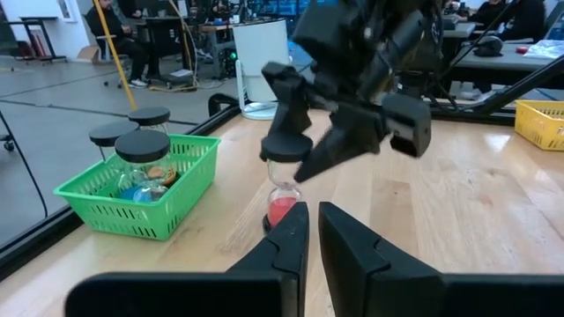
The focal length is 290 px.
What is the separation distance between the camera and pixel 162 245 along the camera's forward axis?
0.281 meters

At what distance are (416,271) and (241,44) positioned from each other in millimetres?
557

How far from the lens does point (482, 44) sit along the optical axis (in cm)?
95.0

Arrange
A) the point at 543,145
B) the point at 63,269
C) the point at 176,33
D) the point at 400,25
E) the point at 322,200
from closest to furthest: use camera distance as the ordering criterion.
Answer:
1. the point at 400,25
2. the point at 63,269
3. the point at 322,200
4. the point at 543,145
5. the point at 176,33

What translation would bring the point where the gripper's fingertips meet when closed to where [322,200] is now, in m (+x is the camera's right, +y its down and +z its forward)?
(0.037, 0.028, 0.240)

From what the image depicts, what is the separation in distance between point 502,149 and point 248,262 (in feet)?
1.818

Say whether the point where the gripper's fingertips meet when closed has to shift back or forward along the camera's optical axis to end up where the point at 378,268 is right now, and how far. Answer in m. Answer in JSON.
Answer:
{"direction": "back", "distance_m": 0.050}

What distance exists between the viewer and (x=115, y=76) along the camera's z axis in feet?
14.853

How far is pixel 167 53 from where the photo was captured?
12.764 feet

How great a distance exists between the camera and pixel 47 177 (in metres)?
1.938

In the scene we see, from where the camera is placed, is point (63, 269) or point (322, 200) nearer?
point (63, 269)

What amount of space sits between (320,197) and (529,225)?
0.741ft

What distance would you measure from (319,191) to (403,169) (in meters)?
0.140

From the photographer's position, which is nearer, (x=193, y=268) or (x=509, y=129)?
(x=193, y=268)

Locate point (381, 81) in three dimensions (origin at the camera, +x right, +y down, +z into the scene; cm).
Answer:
(7.5, -6.2, 22.1)

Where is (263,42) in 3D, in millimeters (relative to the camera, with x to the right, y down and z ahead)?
(-39, -221, 531)

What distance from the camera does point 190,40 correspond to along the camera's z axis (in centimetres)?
393.0

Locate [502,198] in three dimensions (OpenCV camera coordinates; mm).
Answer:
(269, 46, 348)

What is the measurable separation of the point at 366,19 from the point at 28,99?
473.9cm

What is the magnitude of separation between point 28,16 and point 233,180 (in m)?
6.755

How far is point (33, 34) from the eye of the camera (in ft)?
16.471

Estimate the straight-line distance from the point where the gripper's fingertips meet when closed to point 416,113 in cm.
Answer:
13.3

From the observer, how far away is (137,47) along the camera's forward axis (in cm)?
359.9

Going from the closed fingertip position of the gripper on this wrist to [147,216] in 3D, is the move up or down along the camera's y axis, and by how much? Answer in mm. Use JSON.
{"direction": "down", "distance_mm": 31}

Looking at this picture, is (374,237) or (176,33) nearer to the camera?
(374,237)

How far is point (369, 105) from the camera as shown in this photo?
223 mm

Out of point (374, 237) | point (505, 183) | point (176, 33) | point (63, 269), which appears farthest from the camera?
point (176, 33)
